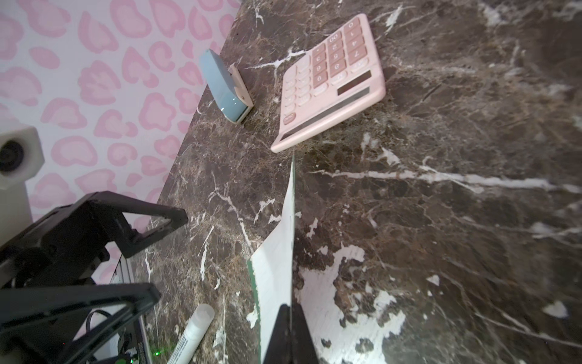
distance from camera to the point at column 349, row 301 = 0.171 metres.
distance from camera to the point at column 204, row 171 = 0.392 metres.
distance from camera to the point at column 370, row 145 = 0.195 metres.
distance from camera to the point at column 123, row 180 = 0.523 metres.
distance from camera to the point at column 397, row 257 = 0.157 metres.
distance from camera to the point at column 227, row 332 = 0.247 metres.
